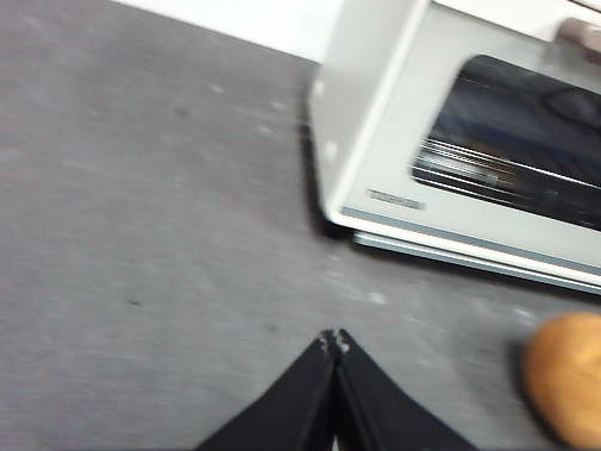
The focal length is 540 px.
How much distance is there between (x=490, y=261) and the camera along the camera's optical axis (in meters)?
0.397

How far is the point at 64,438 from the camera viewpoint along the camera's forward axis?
0.720ft

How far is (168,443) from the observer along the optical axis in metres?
0.229

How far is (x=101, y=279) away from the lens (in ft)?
0.966

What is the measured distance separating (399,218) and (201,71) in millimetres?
310

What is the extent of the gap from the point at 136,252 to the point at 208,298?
0.168ft

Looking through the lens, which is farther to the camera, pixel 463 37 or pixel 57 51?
pixel 57 51

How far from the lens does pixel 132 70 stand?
522mm

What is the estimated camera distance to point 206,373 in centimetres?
26.5

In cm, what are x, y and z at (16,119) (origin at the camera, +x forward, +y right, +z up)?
(39.4, -19.8, 7.4)

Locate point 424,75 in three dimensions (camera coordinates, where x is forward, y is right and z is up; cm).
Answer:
(31.1, 7.1, 8.7)

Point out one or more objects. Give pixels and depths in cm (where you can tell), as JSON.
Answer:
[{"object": "potato", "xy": [595, 382], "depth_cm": 27.8}, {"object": "oven", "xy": [515, 149]}]

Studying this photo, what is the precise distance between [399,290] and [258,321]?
113mm

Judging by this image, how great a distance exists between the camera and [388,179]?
351mm

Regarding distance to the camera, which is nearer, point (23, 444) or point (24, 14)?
point (23, 444)

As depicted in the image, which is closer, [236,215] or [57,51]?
[236,215]

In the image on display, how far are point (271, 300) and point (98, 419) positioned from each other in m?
0.119

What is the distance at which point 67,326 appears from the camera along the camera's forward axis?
0.863 feet
